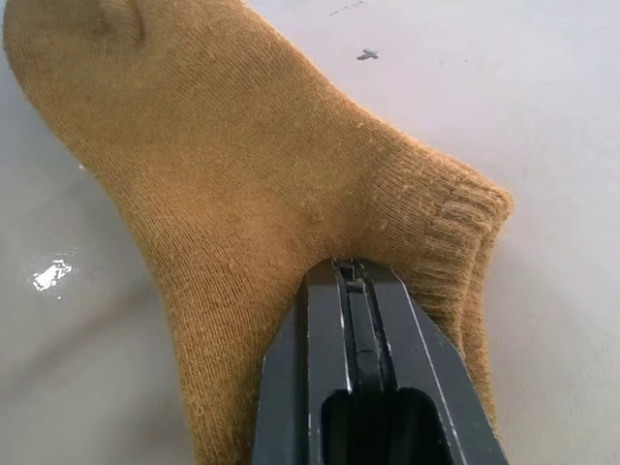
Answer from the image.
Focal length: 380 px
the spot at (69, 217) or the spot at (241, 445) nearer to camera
Comparing the spot at (69, 217) and the spot at (241, 445), the smaller distance from the camera belongs to the spot at (241, 445).
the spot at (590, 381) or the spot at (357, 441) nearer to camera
Comparing the spot at (590, 381) and the spot at (357, 441), the smaller distance from the camera belongs to the spot at (357, 441).
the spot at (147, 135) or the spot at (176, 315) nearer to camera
Comparing the spot at (147, 135) and the spot at (176, 315), the smaller distance from the camera belongs to the spot at (176, 315).
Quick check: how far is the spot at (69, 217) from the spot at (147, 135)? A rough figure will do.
The real-world distance between the spot at (69, 217) and the spot at (147, 135) is approximately 4 centimetres.
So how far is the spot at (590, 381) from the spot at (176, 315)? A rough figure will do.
The spot at (590, 381) and the spot at (176, 315) are 9 centimetres apart.
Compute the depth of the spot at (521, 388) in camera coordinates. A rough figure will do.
Along the camera's viewing axis, the spot at (521, 388) is 8 centimetres out.
